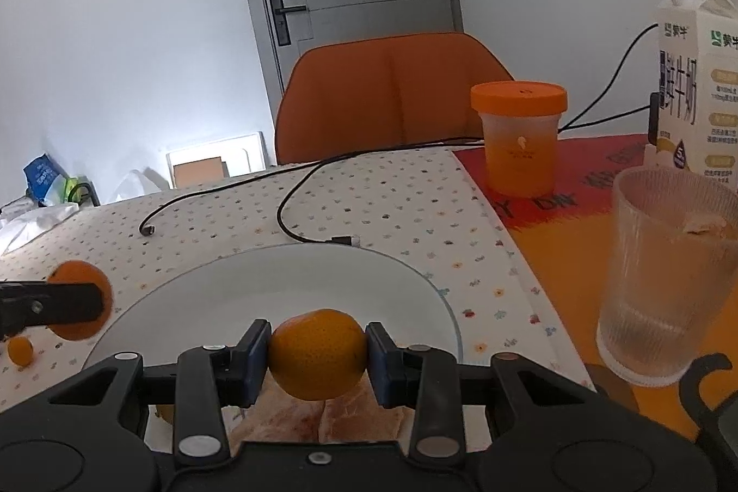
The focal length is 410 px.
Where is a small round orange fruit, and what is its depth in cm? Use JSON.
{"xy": [315, 357], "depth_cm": 11.2}
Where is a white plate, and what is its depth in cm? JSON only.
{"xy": [207, 306], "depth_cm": 26.3}
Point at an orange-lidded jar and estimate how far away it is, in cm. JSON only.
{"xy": [521, 114], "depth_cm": 32.7}
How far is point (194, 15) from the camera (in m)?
1.507
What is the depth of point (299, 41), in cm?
156.4
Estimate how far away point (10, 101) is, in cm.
160.2
